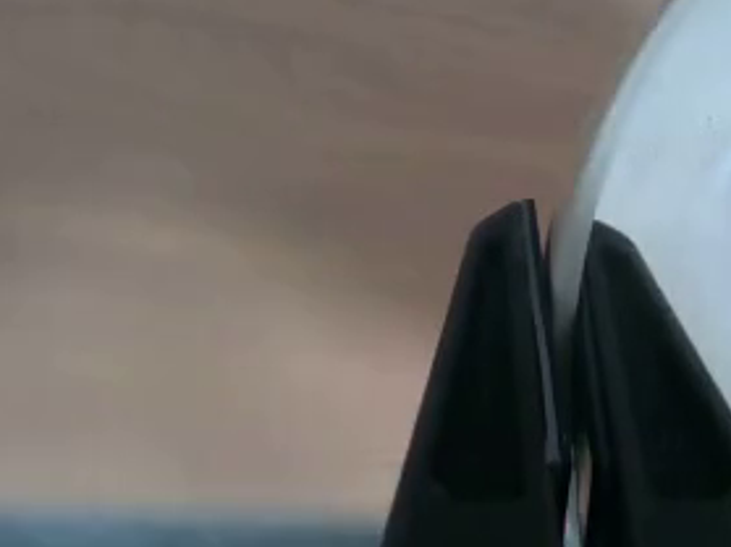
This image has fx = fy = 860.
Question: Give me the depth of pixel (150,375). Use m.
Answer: 0.206 m.

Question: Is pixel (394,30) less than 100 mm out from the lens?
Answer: No.

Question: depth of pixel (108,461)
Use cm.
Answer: 20.4 cm.

